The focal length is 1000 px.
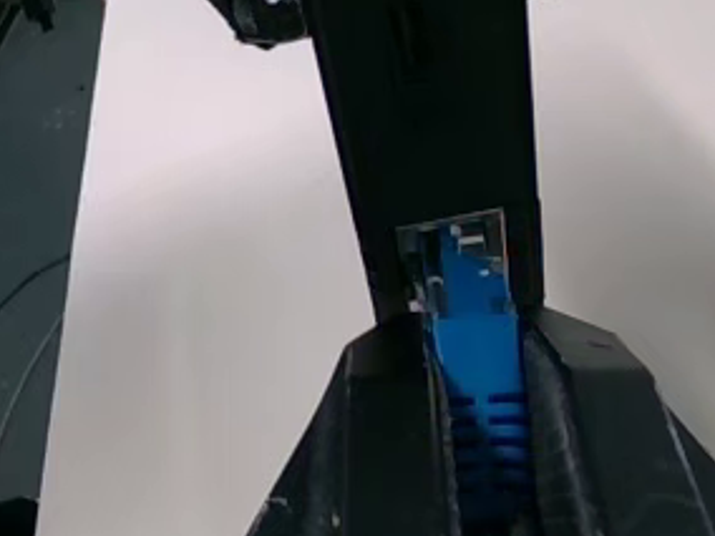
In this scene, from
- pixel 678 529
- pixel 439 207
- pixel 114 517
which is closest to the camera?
pixel 678 529

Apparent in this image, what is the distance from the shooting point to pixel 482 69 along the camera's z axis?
0.313 ft

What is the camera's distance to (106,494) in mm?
333

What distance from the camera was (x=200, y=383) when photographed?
0.346 m

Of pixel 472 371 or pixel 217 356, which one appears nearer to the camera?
pixel 472 371

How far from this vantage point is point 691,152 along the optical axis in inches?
12.88

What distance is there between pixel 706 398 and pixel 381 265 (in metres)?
0.195

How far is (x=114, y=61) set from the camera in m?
0.518

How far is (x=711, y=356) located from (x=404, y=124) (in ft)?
0.673

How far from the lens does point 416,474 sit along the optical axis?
0.067 metres

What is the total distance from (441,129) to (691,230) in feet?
0.753

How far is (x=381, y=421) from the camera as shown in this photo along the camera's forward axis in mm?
72

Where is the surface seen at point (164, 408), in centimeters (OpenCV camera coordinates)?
(-6.6, 4.9, 34.5)

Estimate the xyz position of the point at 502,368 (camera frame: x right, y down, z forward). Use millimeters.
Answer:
(12, 9, 85)

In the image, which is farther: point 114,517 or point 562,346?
point 114,517

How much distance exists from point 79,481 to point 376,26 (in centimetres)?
28.4

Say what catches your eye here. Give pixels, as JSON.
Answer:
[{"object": "blue Ethernet cable", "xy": [479, 363]}]

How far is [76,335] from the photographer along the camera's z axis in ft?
1.286
